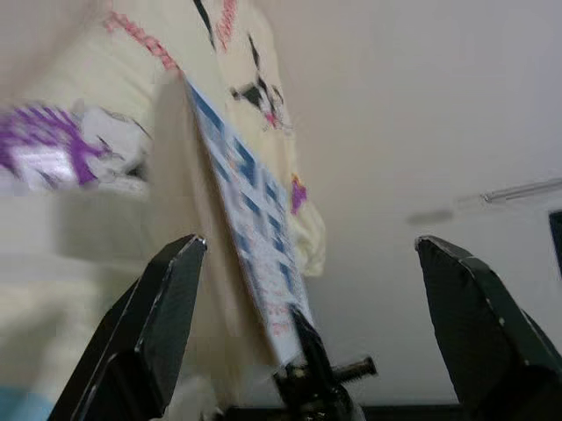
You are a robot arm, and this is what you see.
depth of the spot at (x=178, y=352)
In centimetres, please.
8.6 cm
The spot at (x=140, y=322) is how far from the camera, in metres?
0.072 m
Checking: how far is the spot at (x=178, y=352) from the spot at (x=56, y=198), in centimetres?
21.0 cm
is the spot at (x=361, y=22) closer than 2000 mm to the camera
yes
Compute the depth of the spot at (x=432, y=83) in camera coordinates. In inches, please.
34.4 in
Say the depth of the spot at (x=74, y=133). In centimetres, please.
27.8 cm
